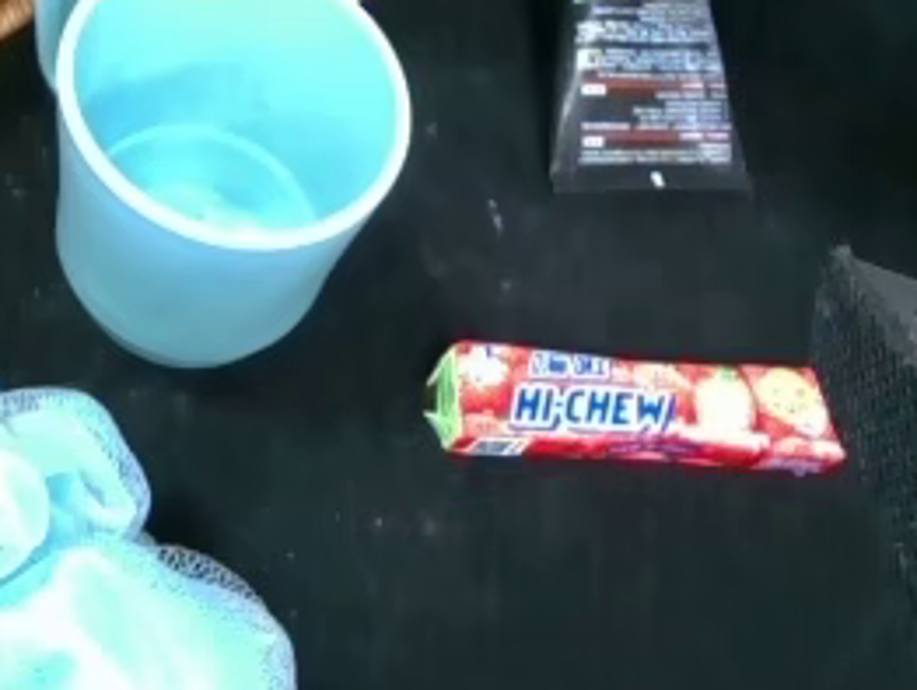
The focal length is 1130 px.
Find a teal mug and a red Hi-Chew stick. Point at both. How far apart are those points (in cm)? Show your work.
Teal mug: at (222, 68), depth ≈ 29.2 cm
Red Hi-Chew stick: at (540, 404), depth ≈ 32.1 cm
Offset across the image ≈ 12.5 cm
Depth offset = 32.1 - 29.2 = 2.9 cm
Straight-line distance = sqrt(offset across the image^2 + depth offset^2) = sqrt(12.5^2 + 2.9^2) = 12.8 cm
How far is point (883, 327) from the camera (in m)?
0.11
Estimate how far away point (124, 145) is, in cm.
30.8
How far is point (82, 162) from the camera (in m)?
0.24
